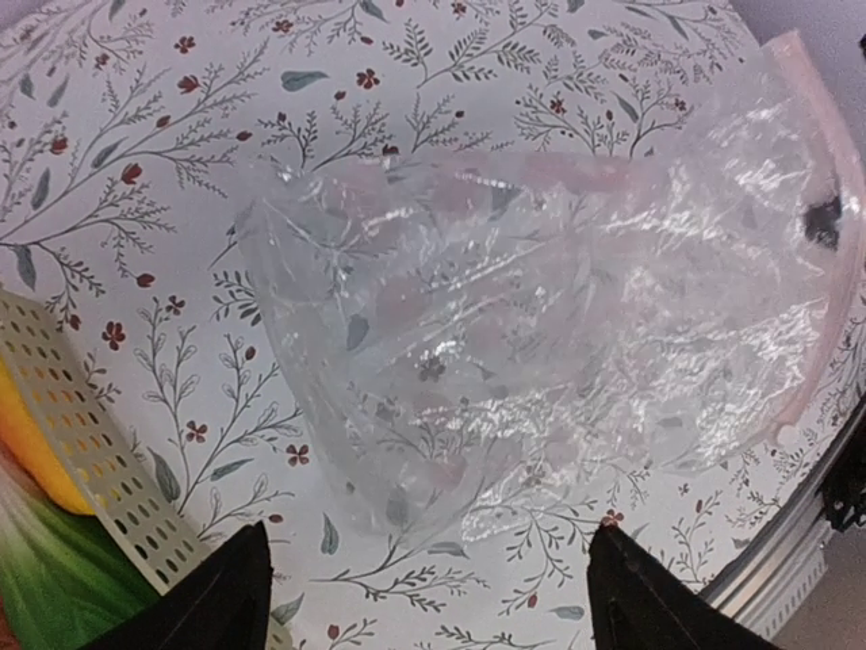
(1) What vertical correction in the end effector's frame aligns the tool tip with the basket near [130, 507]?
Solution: It's 76 mm down in the gripper's frame.
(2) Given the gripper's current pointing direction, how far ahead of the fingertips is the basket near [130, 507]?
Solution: I'd say 63 mm.
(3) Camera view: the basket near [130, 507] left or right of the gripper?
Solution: Left for the basket near [130, 507].
